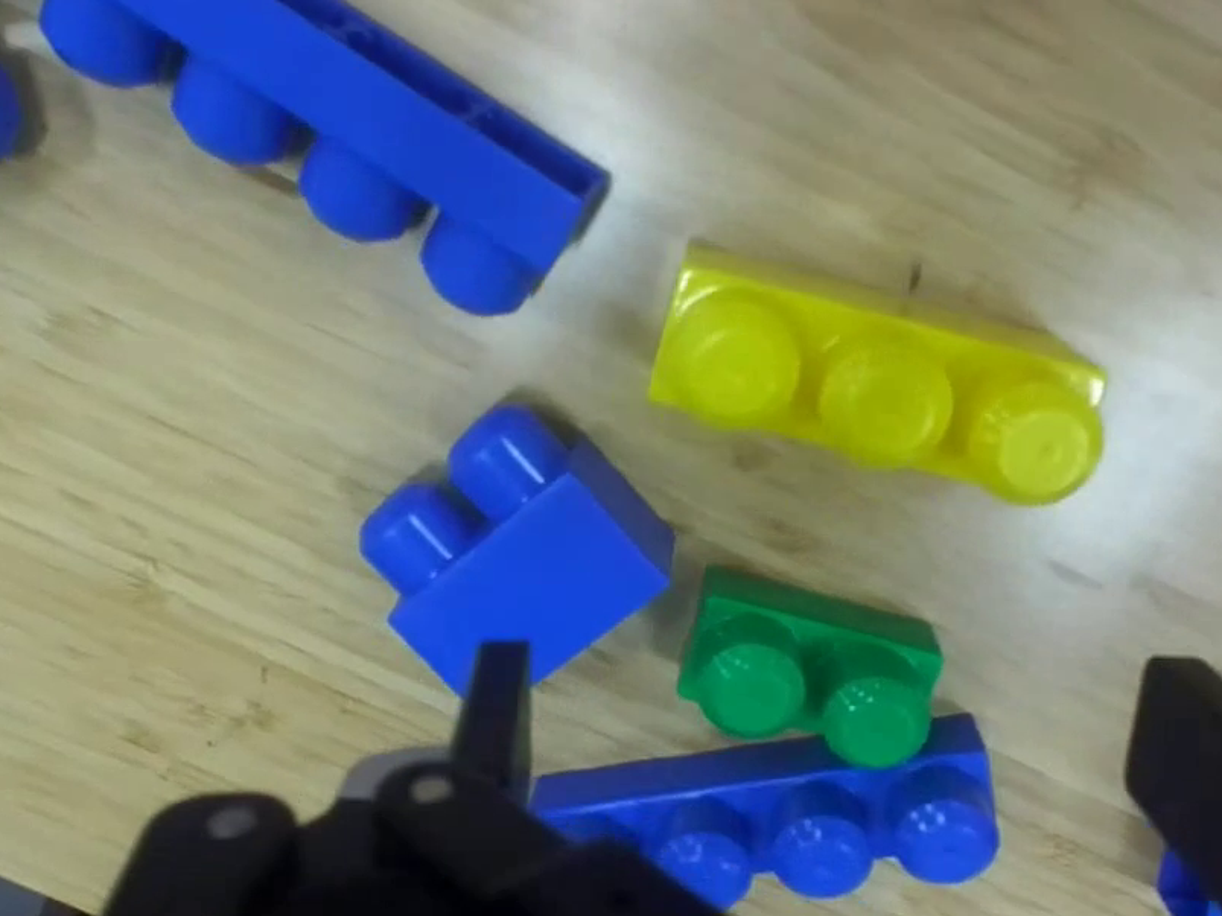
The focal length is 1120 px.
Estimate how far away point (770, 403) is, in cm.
22.6
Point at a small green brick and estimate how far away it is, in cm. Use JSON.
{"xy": [811, 664], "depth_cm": 28.5}
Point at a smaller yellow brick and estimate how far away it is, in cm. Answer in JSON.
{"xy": [953, 397], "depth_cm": 23.9}
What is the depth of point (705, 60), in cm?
25.4
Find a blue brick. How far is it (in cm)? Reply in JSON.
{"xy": [757, 808], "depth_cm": 29.8}
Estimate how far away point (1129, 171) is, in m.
0.256
